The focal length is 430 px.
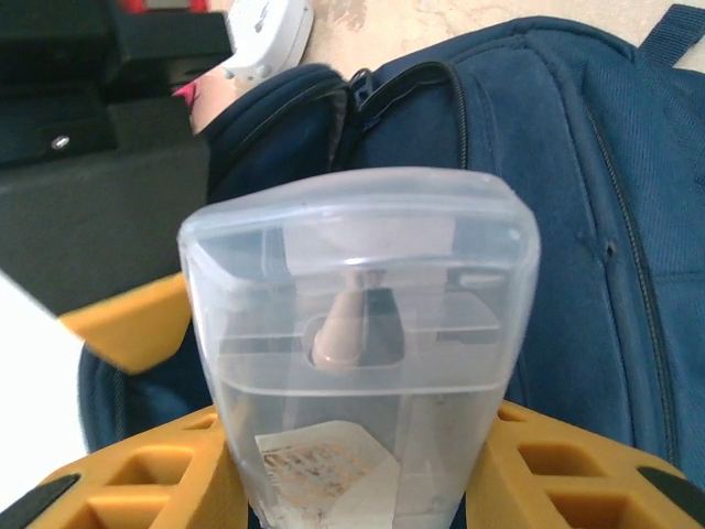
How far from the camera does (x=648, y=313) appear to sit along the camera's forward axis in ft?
0.390

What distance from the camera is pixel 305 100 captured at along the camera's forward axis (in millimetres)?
159

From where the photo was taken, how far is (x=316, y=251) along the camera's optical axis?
59 millimetres

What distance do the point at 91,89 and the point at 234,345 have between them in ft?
0.216

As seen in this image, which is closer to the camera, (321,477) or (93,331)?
(321,477)

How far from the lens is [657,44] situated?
230mm

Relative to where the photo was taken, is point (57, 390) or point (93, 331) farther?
point (57, 390)

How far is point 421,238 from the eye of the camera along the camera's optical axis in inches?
2.32

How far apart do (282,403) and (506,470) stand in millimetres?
34

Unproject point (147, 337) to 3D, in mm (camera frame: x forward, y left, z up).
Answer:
(118, 55, -20)

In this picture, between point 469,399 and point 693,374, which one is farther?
point 693,374

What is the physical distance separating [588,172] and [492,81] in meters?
0.060

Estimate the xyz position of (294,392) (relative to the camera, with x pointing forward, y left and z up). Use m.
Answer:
(0.063, 0.008, -0.019)

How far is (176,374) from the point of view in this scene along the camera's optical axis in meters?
0.133

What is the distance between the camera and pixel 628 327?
118 millimetres

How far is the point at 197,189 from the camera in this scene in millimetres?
111

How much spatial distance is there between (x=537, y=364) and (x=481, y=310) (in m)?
0.088
